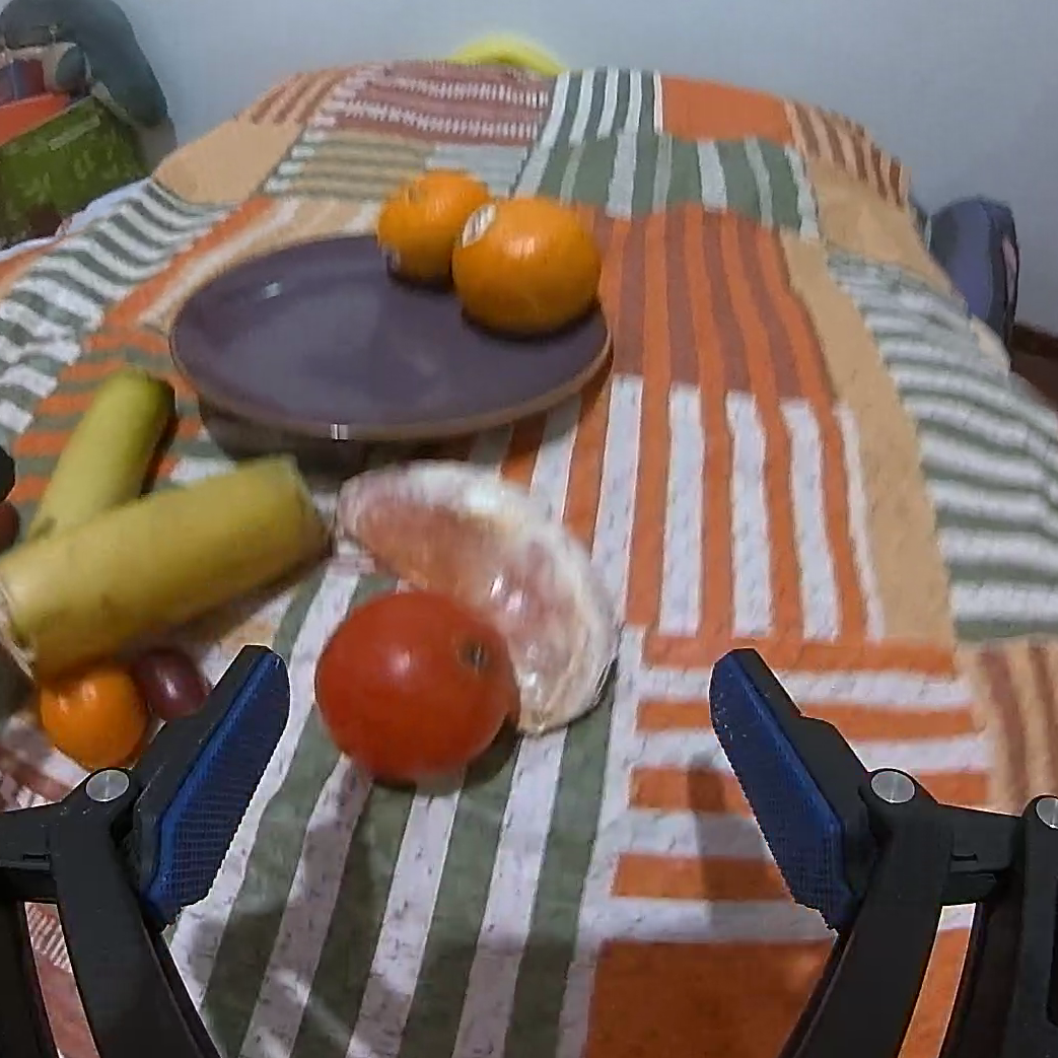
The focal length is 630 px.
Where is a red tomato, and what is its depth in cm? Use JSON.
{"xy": [411, 683], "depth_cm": 13.3}
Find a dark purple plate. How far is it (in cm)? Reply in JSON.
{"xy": [333, 351], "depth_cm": 26.7}
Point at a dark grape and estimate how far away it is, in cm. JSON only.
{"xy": [171, 679], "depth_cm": 15.6}
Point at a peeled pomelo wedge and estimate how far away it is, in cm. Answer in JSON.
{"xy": [503, 565], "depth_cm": 18.2}
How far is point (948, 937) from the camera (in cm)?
10.6
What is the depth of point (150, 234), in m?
0.37
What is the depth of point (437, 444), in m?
0.23
